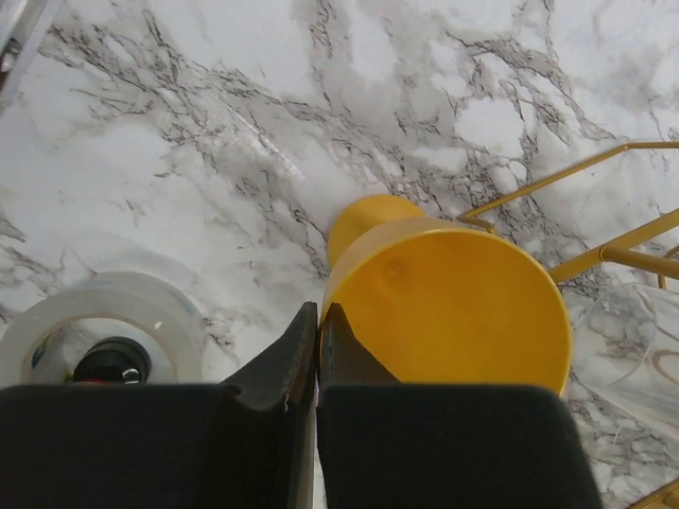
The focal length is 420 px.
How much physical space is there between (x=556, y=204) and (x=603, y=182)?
0.044m

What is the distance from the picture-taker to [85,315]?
0.739 feet

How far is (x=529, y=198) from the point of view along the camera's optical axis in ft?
1.037

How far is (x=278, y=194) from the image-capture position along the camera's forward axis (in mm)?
277

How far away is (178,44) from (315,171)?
112 mm

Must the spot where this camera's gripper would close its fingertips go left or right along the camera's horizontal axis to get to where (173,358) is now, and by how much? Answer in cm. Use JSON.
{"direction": "left", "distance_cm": 9.2}

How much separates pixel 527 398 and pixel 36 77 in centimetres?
30.4

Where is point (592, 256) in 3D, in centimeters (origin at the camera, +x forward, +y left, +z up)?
(28.1, -17.0, 0.2)

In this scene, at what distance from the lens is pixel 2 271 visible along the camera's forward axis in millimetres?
252

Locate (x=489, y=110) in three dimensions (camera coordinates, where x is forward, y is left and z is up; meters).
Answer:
(0.297, -0.105, 0.107)

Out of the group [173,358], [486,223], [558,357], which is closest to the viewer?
[558,357]

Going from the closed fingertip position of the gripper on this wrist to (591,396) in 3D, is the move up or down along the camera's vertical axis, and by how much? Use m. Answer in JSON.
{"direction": "down", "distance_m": 0.102}

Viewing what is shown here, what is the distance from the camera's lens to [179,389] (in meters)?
0.034

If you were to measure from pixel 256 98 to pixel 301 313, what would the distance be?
18.4 cm

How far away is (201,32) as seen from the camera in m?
0.250

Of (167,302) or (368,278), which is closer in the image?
(368,278)

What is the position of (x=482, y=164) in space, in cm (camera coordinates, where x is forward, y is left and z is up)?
(30.3, -10.2, 6.9)

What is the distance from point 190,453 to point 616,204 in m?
0.386

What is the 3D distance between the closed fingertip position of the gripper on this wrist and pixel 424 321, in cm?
6.5

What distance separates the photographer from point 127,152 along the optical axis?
254mm

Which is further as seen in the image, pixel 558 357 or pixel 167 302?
pixel 167 302

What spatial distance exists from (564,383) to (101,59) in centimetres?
28.9

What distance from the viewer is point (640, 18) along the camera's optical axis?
30.8 cm

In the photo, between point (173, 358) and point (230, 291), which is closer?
point (173, 358)

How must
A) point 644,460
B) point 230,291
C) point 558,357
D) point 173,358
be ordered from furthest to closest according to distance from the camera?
point 644,460 → point 230,291 → point 173,358 → point 558,357

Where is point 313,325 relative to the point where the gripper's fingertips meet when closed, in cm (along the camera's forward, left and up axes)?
(-2.8, 0.2, 0.0)

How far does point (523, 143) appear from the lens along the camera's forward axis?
30.7 centimetres
